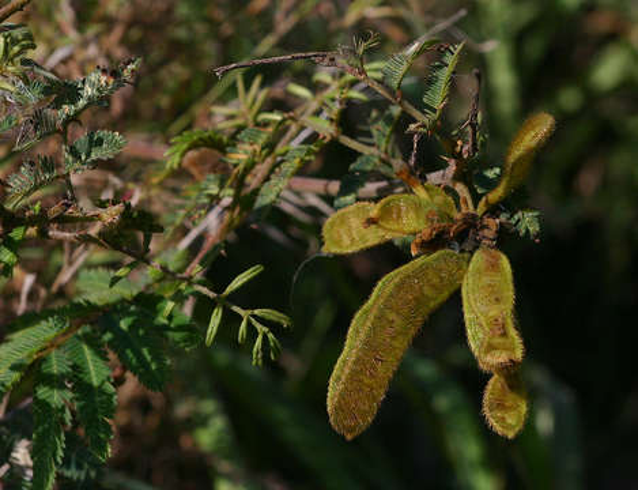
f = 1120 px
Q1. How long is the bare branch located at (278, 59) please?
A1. I'd guess 0.8 in.

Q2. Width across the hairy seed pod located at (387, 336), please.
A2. 0.4 in wide.

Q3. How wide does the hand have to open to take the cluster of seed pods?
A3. Close to 1.3 in.

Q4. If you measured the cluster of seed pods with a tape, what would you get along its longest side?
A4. About 2.2 in, I think.

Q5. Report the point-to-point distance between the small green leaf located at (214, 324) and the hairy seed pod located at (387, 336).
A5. ~1.3 in

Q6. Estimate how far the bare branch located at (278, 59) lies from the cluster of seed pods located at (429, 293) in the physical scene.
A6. Looks like 1.8 in.

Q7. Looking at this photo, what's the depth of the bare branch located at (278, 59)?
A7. Estimated at 7.0 in.

